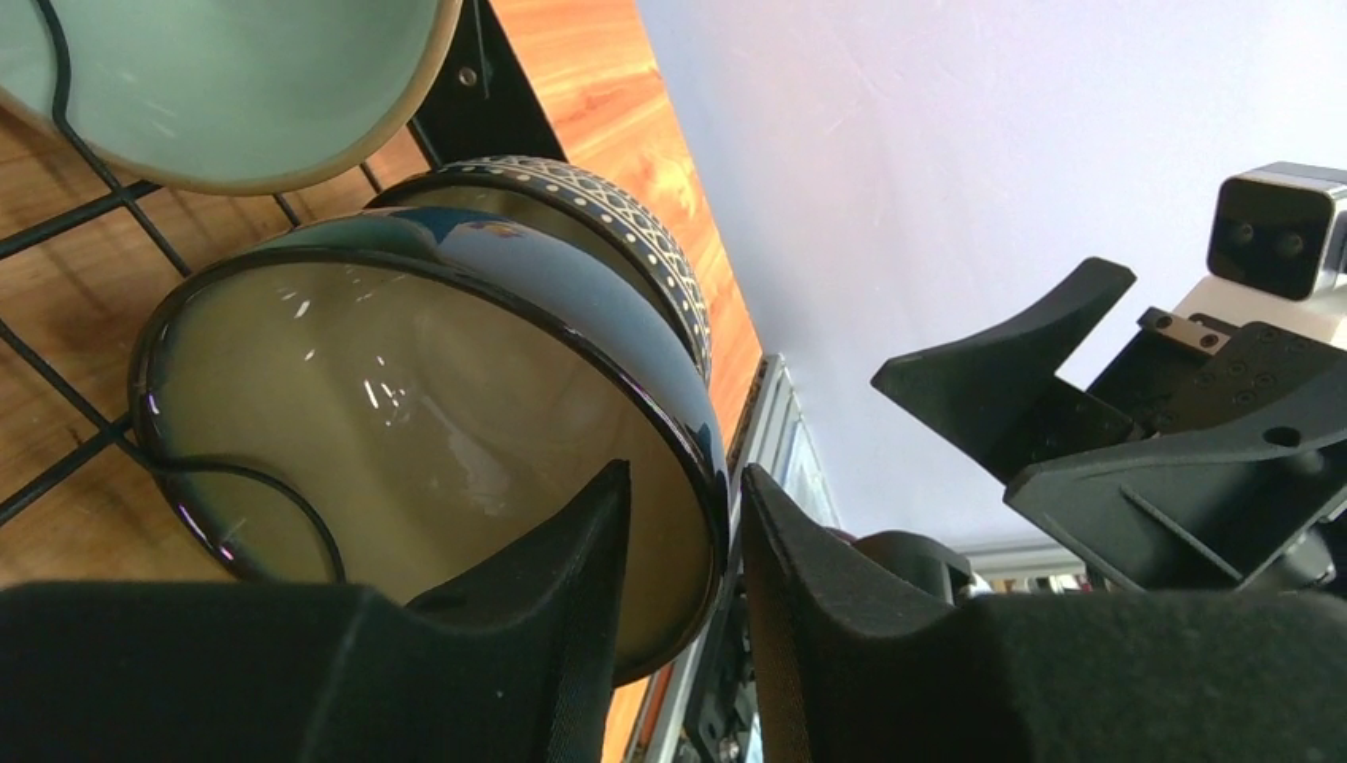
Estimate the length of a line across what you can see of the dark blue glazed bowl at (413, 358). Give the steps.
Physical size ≈ 10.5 cm
Edge pixels: (167, 298), (726, 517)
Size in pixels = sqrt((726 - 167)^2 + (517 - 298)^2) = 600 px
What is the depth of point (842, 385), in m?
0.71
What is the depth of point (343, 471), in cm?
16.4
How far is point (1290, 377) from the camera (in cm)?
22.4
